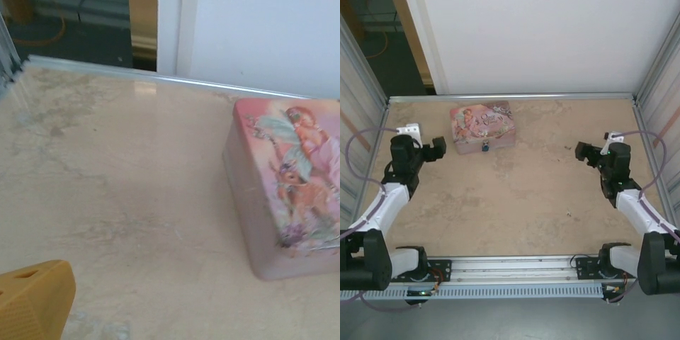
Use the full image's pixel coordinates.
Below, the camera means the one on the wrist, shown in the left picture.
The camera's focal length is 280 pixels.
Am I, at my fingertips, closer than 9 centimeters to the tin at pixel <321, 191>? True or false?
false
